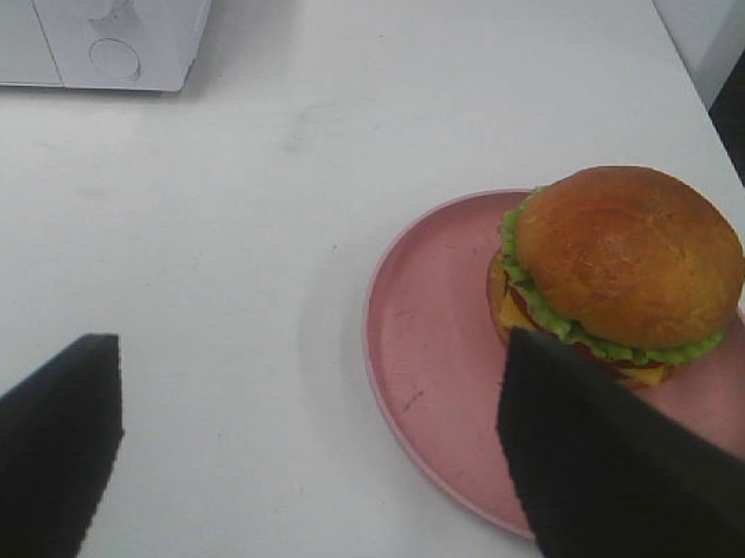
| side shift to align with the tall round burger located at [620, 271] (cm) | right by 14.8 |
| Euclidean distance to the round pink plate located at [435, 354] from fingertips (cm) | 28.1 |
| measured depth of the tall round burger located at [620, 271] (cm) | 32.0 |
